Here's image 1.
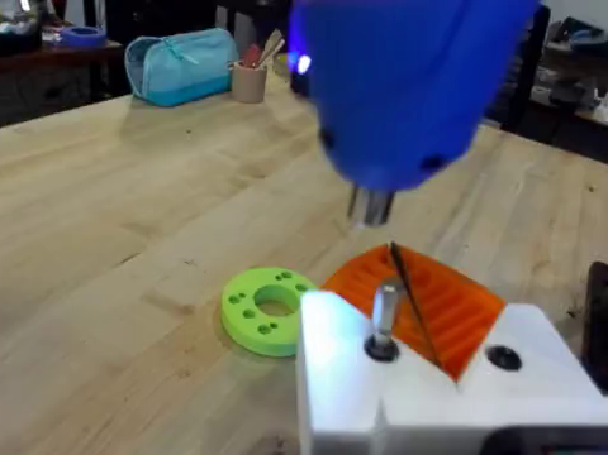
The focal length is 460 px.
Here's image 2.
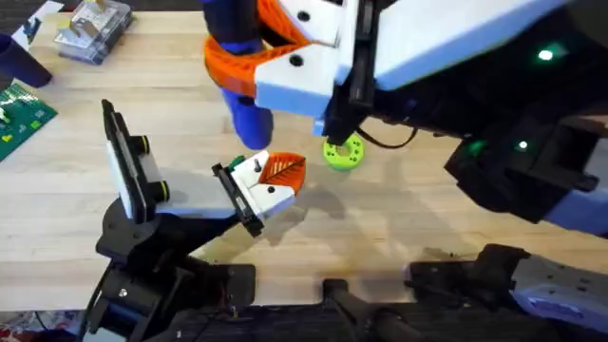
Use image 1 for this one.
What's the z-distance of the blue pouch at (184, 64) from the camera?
723 millimetres

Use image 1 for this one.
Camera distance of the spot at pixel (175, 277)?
410 millimetres

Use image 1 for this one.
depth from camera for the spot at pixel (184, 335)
359 millimetres

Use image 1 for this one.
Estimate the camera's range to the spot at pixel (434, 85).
84 millimetres

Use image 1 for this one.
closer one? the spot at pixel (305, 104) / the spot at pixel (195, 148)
the spot at pixel (195, 148)

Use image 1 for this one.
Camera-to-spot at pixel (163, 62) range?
697 millimetres

